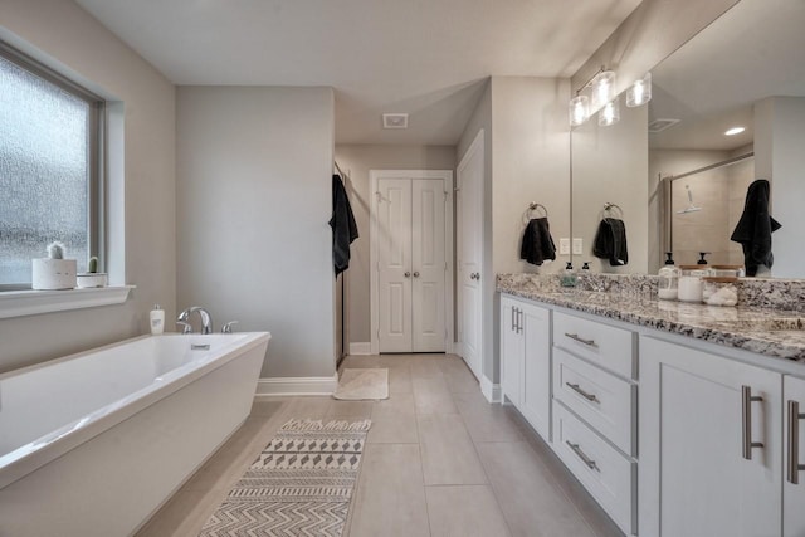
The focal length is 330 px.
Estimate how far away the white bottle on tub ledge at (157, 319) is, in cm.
212.9
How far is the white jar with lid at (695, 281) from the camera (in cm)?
136.5
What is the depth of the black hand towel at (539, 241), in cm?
229.4
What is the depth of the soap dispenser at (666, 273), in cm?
151.3
